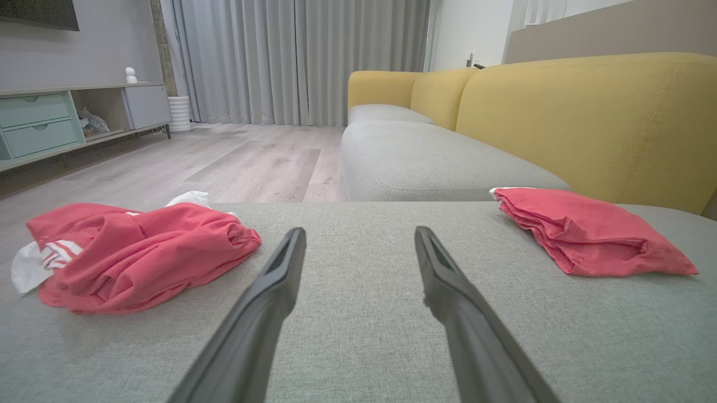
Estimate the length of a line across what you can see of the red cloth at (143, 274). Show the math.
True size ~ 8.6 cm
Endpoints: (143, 212), (144, 309)
Size in pixels = sqrt((144 - 143)**2 + (309 - 212)**2) = 97 px
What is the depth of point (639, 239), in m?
0.276
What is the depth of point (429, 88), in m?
2.094
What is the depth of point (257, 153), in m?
2.189
